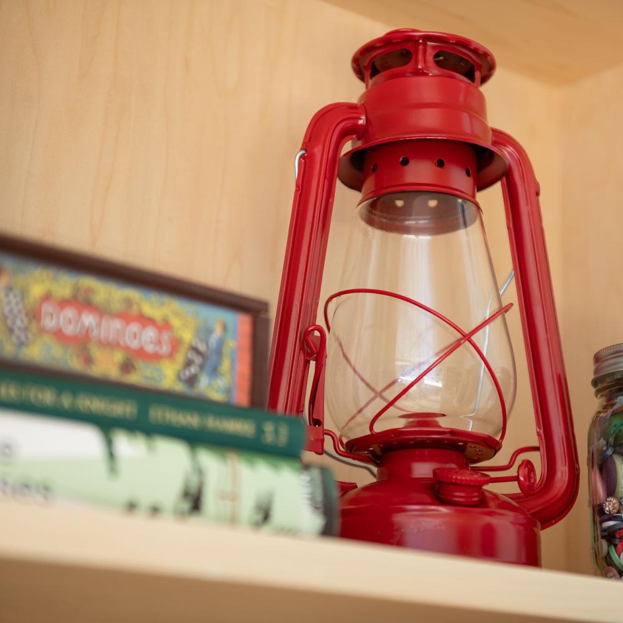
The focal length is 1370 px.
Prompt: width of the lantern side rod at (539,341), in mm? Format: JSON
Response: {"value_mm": 17}

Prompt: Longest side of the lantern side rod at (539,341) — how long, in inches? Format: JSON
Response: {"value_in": 8.3}

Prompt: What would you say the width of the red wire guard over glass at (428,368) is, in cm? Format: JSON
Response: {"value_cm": 8.4}

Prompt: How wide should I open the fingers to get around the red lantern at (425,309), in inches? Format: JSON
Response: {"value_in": 5.6}

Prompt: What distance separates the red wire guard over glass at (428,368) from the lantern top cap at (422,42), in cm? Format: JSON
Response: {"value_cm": 17.7}

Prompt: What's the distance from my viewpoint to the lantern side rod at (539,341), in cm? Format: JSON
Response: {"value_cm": 74.6}

